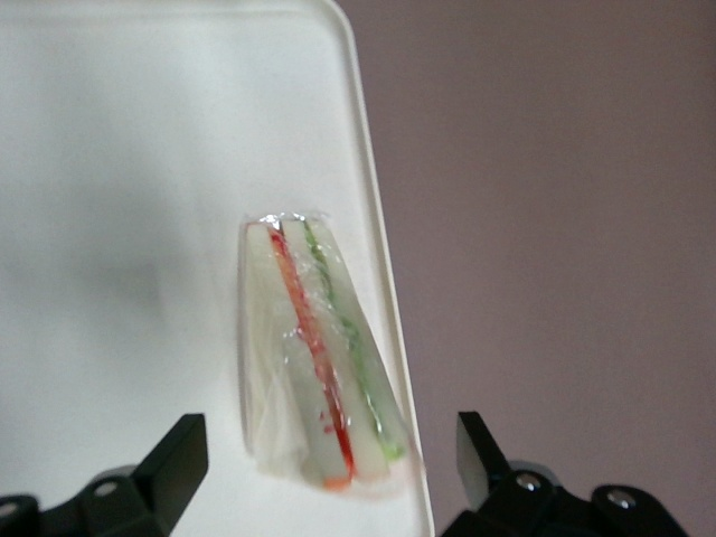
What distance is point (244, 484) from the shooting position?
0.837 ft

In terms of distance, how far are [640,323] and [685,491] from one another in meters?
0.149

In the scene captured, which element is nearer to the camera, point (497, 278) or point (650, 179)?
point (497, 278)

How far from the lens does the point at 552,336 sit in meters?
0.316

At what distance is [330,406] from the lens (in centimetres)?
21.7

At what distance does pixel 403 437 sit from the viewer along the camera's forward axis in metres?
0.219

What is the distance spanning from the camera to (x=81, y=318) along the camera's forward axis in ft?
0.760

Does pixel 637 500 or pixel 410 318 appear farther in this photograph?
pixel 410 318

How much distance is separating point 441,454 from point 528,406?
0.074 meters

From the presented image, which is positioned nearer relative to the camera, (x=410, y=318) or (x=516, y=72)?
(x=410, y=318)

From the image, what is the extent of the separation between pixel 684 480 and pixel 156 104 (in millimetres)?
480

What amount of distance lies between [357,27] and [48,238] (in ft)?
0.720

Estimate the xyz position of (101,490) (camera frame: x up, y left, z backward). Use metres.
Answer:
(-0.049, 0.058, -0.095)

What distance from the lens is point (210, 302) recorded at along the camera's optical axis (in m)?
0.250

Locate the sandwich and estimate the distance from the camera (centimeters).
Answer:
(319, 357), 22.5 centimeters

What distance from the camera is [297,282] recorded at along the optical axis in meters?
0.247

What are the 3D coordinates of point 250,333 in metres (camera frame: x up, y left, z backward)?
(-0.038, 0.067, -0.255)

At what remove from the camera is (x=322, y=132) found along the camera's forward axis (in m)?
0.267
